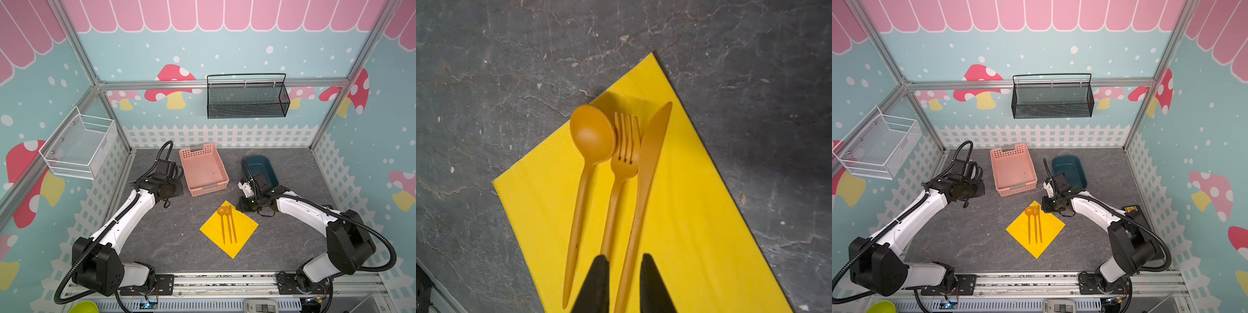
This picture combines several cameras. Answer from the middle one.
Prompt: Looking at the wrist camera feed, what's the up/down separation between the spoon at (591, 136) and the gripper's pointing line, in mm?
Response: Up by 6 mm

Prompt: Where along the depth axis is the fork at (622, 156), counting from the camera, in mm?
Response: Around 180 mm

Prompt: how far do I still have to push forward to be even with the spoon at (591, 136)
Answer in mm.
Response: Around 98 mm

